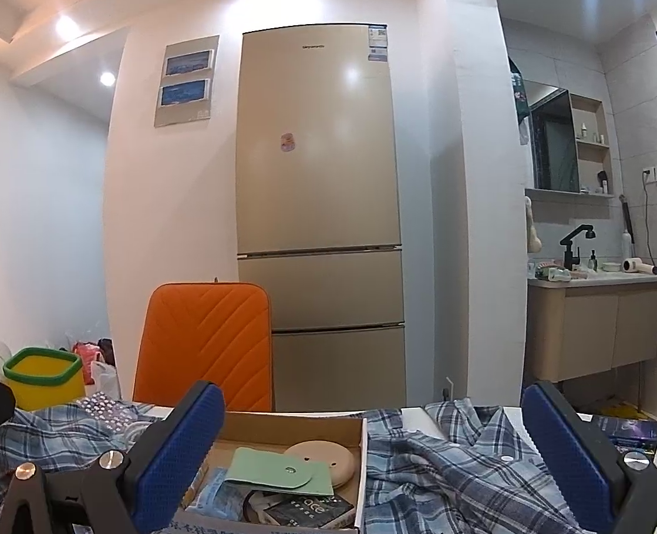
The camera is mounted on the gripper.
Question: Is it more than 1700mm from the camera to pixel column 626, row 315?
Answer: no

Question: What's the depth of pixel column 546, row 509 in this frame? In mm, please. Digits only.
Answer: 186

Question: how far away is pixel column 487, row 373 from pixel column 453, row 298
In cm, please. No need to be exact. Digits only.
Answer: 32

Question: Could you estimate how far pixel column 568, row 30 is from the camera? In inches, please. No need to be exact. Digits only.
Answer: 58

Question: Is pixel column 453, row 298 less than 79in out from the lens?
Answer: yes

